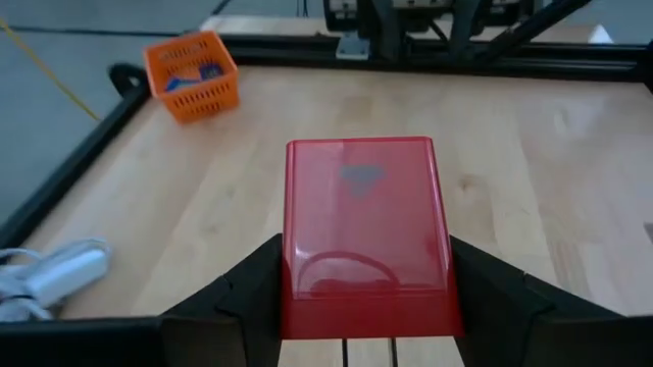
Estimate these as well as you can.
Please tell me the depth of the red charger-shaped block near (368,279) as seen from the camera.
82 mm
how wide the red charger-shaped block near (368,279) is?
43 mm
